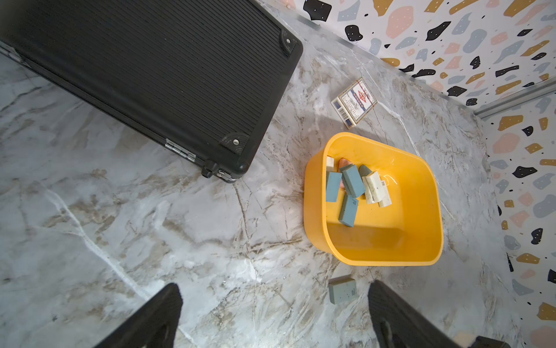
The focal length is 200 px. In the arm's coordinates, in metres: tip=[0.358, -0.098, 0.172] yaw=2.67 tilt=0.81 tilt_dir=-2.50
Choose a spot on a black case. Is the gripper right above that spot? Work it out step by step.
Black case: at (186, 68)
Where the gripper would land: (219, 256)
Gap right in the image ~ -0.054 m
Gap up in the image ~ 0.179 m
Image right, in the arm's axes = (cos(yaw), sin(yaw)) = (cos(2.67), sin(2.67)) = (-0.891, 0.454)
Image up, in the arm's axes = (-sin(yaw), cos(yaw)) = (-0.454, -0.891)
Move = gap right * image right + gap up * image up = -0.054 * (-0.891, 0.454) + 0.179 * (-0.454, -0.891) = (-0.033, -0.184) m
New position = tip + move = (0.358, -0.098) + (-0.033, -0.184) = (0.325, -0.282) m
Distance to move = sqrt((-0.033)**2 + (-0.184)**2) = 0.187 m
Lined up (within 0.02 m)? 0.187 >= 0.02, so no
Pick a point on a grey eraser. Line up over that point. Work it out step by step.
Grey eraser: at (342, 289)
Where the gripper would land: (219, 256)
Gap right in the image ~ 0.180 m
Gap up in the image ~ -0.051 m
Image right, in the arm's axes = (cos(yaw), sin(yaw)) = (cos(2.67), sin(2.67)) = (-0.891, 0.454)
Image up, in the arm's axes = (-sin(yaw), cos(yaw)) = (-0.454, -0.891)
Move = gap right * image right + gap up * image up = 0.180 * (-0.891, 0.454) + (-0.051) * (-0.454, -0.891) = (-0.137, 0.127) m
New position = tip + move = (0.358, -0.098) + (-0.137, 0.127) = (0.221, 0.029) m
Distance to move = sqrt((-0.137)**2 + 0.127**2) = 0.187 m
Lined up before moving (within 0.02 m)? 0.187 >= 0.02, so no
